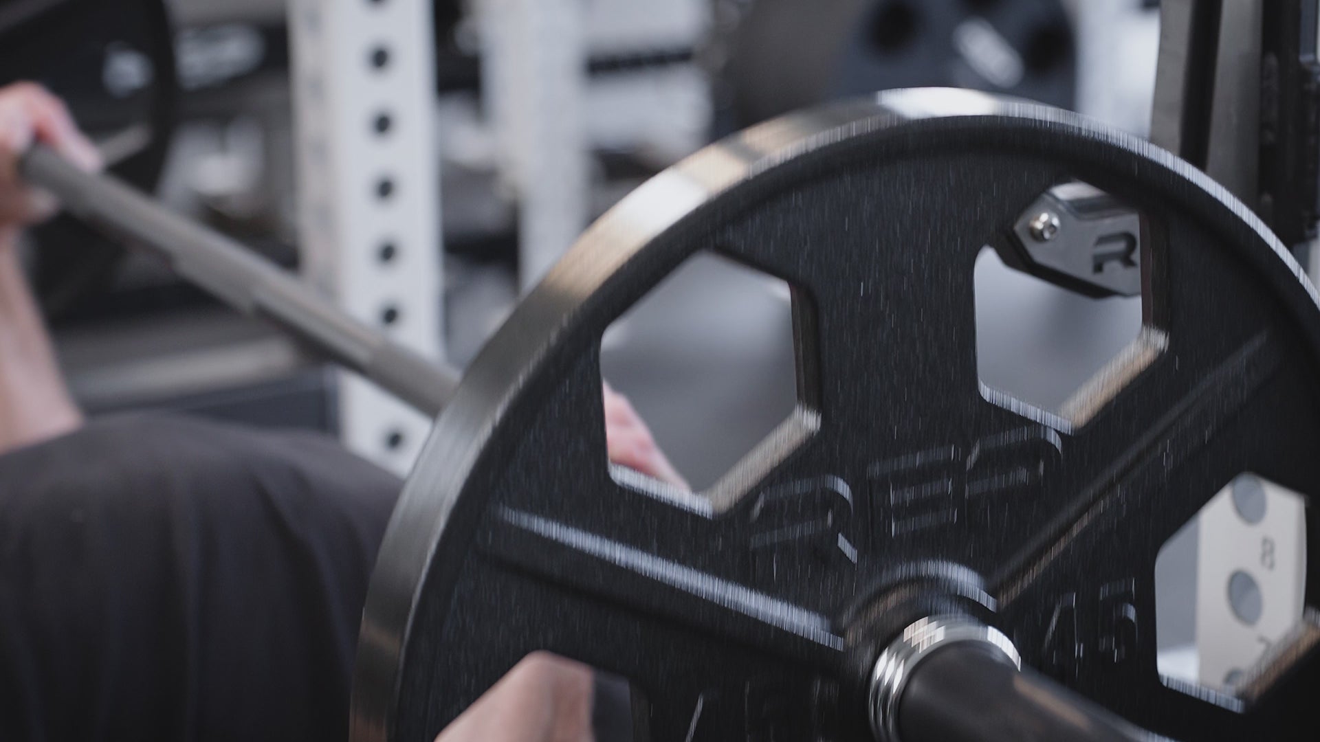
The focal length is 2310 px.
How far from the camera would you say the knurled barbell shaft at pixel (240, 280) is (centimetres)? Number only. 226.4
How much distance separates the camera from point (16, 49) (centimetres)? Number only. 295.2
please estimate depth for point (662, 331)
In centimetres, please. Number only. 239.0
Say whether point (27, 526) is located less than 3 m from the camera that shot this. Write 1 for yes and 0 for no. 1
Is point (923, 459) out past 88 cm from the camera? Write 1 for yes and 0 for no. 1
